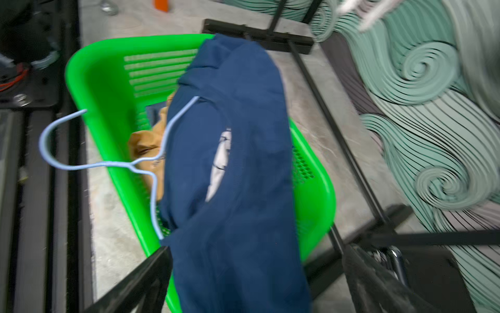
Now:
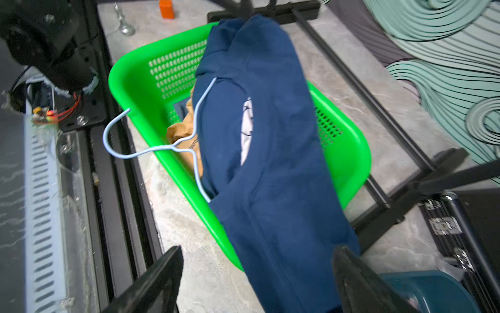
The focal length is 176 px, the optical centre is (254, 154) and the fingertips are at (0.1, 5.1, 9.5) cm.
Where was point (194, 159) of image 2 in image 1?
[154, 182]
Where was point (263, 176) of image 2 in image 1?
[227, 219]
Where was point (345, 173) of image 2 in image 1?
[310, 217]
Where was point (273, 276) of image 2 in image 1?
out of view
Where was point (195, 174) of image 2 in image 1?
[151, 199]
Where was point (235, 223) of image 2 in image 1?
[187, 268]
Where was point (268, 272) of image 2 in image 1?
out of view
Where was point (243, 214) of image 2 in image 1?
[198, 259]
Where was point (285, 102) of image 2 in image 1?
[265, 139]
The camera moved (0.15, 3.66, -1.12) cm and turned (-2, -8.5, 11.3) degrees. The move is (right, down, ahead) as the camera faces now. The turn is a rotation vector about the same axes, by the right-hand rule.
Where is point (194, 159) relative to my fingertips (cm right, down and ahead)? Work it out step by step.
Match in image 1: (154, 182)
Lens distortion: small
Corrected for the turn = (154, 182) rotated by (2, 8.5, -11.3) degrees = (193, 189)
Parallax in y = 189 - 159 = 30 px
Pixels from centre = 189 - 154 = 35 px
Depth = (focal length × move down - pixels from centre × move ahead) / parallax = (176 × 3.66 - 35 × (-1.12)) / 30 = (644.16 - (-39.2)) / 30 = 683.36 / 30 = 22.8 cm
Right of the camera ≈ -7.8 cm
Down from the camera ≈ 0.5 cm
Offset = (right, down, depth) - fingertips = (-7.8, 0.5, 22.8) - (0.1, 5.1, 9.5) = (-7.9, -4.6, 13.3) cm
Would the fingertips close on that exact spot? no
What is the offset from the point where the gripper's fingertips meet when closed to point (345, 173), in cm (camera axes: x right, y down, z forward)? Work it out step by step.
Match in image 1: (310, 217)
Lens distortion: small, but non-square pixels can throw off triangulation
Depth by eye ≈ 28.8 cm
Right of the camera ≈ 14.9 cm
Down from the camera ≈ 2.8 cm
Offset = (right, down, depth) - fingertips = (14.9, 2.8, 28.8) - (0.1, 5.1, 9.5) = (14.8, -2.3, 19.3) cm
Would the fingertips close on that exact spot? no
